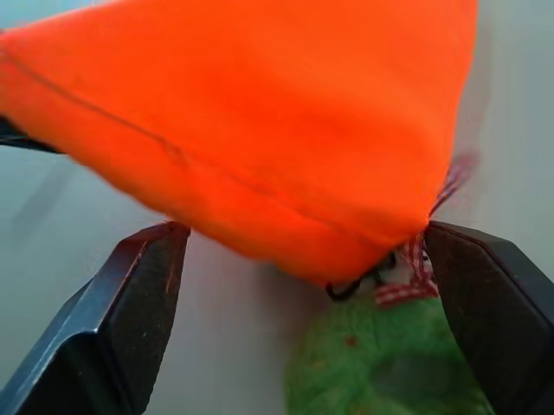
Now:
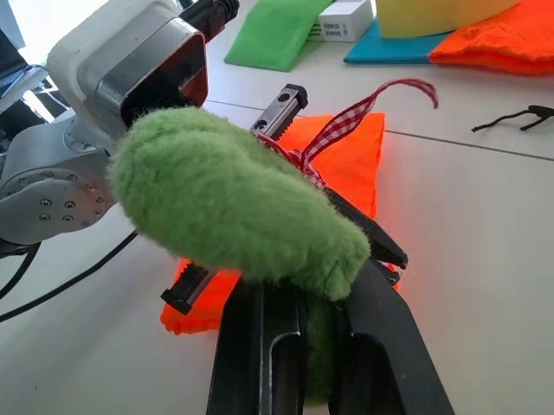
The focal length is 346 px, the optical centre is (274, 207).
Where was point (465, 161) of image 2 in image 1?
out of view
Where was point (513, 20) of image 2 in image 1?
out of view
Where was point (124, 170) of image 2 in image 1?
moved
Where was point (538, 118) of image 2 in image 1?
out of view
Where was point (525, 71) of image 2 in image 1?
out of view
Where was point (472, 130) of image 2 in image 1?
out of view
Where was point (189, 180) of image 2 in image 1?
moved
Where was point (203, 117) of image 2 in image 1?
moved
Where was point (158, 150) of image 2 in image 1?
moved
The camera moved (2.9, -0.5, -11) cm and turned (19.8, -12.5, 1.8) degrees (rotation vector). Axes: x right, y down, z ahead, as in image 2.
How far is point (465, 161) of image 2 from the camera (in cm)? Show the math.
Same point in image 1: out of view, so can't triangulate
Depth by eye ≈ 24.4 cm
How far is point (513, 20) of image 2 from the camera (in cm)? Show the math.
Same point in image 1: out of view, so can't triangulate
Depth by eye ≈ 32.1 cm
